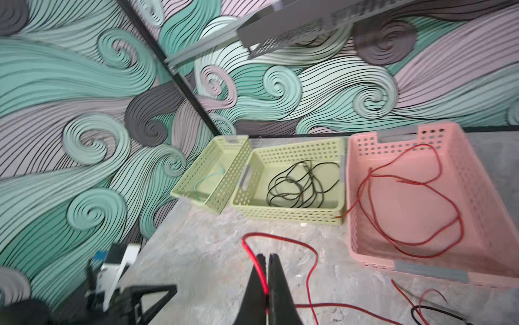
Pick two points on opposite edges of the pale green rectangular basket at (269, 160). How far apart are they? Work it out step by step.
Physical span: about 21.8 cm
Opposite edges: (287, 220), (288, 144)
Span in pixels = sqrt((288 - 287)^2 + (220 - 144)^2) = 76 px
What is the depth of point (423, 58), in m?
0.419
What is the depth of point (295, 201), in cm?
52.0
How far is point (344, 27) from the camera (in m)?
0.444
